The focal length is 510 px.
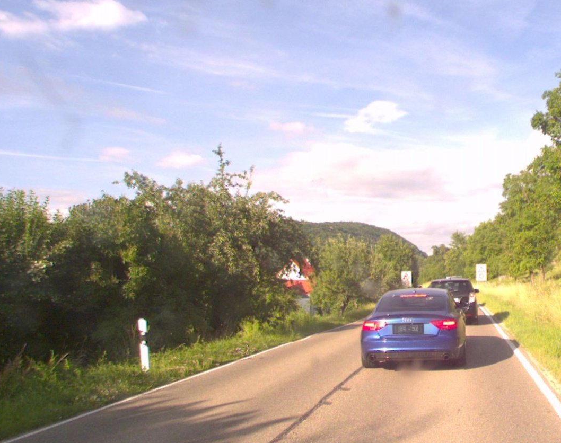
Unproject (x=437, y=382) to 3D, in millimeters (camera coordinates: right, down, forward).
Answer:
(2239, 2318, 7120)

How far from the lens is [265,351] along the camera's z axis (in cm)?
1300

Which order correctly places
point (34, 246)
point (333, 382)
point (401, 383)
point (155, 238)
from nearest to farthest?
point (401, 383), point (333, 382), point (34, 246), point (155, 238)

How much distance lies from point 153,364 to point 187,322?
4.06 m

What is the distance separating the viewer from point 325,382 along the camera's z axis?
7941mm

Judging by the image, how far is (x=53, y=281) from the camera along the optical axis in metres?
13.6

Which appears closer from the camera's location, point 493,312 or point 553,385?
point 553,385

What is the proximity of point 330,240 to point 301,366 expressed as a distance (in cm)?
3227

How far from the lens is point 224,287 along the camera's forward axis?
21209mm

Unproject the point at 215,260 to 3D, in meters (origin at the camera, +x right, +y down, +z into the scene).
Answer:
(-2.04, 1.42, 19.74)

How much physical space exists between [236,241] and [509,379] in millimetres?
15384

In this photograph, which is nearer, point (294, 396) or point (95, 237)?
point (294, 396)

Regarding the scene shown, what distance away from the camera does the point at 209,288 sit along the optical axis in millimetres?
22829

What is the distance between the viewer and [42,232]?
13339 millimetres

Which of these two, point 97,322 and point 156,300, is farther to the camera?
point 97,322

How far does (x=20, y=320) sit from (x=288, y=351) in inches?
216

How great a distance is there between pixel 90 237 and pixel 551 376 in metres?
11.1

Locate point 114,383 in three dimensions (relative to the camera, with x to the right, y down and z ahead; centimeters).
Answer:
(-239, 250, 898)

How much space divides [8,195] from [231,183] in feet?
26.4

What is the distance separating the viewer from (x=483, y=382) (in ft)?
22.4

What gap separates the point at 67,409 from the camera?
7577 mm

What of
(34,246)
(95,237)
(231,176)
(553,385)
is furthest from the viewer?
(231,176)

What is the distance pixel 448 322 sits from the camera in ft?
25.5
